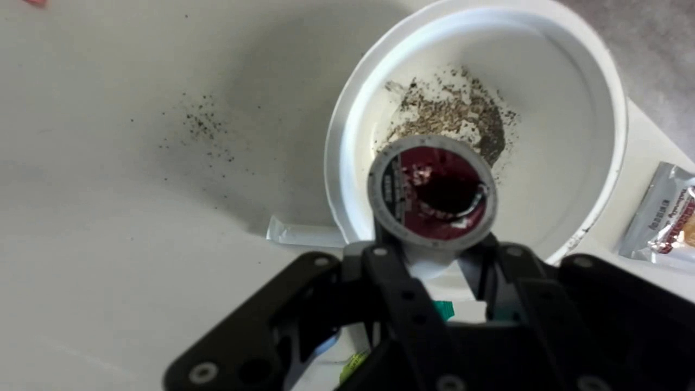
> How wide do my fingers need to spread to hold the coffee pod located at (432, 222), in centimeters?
4.7 cm.
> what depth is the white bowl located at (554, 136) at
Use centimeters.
23.0 cm.
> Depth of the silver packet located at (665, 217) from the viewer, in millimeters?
274 mm.
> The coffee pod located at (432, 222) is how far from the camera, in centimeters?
14.1 cm.
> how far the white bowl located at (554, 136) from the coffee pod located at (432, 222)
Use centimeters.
13.3 cm.
